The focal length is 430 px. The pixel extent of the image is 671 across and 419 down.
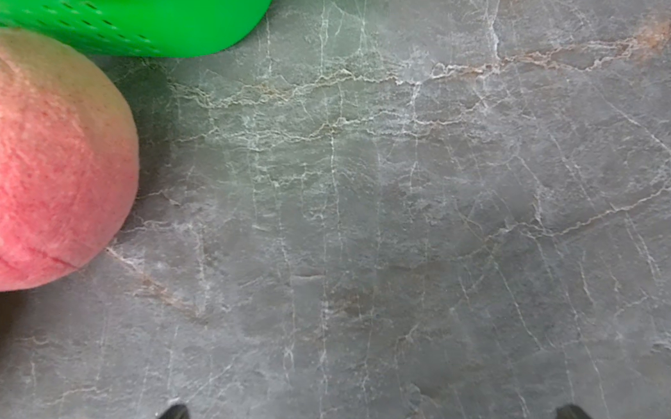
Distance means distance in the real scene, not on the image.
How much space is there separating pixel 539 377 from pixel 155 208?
15.3 centimetres

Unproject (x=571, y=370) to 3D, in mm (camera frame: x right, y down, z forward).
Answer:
(81, 51, 144)

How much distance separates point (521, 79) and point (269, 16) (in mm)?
107

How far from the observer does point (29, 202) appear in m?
0.123

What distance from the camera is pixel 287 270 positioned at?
0.537 ft

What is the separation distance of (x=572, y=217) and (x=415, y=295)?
63mm

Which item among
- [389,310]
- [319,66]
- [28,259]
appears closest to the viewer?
[28,259]

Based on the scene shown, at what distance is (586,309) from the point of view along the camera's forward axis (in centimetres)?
14.7

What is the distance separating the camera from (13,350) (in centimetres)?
17.3

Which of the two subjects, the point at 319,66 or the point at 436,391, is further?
the point at 319,66

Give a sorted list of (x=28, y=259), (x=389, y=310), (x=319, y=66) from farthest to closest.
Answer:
1. (x=319, y=66)
2. (x=389, y=310)
3. (x=28, y=259)

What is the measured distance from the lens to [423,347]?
0.500 ft

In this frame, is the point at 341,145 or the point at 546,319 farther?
the point at 341,145

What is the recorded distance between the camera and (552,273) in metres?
0.150

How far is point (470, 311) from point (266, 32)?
0.132 m

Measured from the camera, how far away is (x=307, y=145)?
0.171 m

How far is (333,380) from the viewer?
0.155 meters

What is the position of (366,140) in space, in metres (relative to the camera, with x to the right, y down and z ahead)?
(0.013, -0.026, 0.168)

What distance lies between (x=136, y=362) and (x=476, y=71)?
0.539ft

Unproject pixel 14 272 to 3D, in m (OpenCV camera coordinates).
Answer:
(-0.092, 0.016, 0.132)

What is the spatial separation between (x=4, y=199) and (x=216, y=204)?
0.066 meters

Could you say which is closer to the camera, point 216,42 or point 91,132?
point 91,132

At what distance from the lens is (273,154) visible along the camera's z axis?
17.2 centimetres
